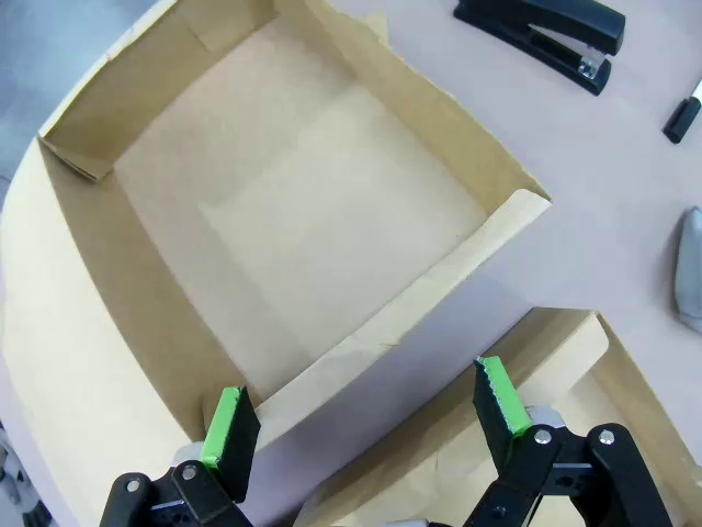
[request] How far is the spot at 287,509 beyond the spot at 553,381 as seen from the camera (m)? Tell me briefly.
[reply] That's about 0.097 metres.
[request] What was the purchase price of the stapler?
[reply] The photo cannot show that.
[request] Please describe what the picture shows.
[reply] Two open cardboard boxes rest on a pale surface near a black stapler, with black gripper fingers bearing green tips at the lower edge.
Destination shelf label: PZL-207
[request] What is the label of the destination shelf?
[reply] PZL-207.
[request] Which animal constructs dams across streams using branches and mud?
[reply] The beaver.
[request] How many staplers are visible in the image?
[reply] One.
